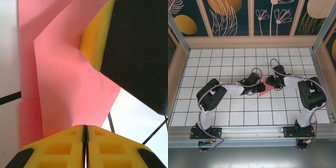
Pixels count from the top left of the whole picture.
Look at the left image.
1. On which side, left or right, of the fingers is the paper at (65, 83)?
Left.
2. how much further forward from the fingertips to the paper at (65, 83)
3.1 cm.
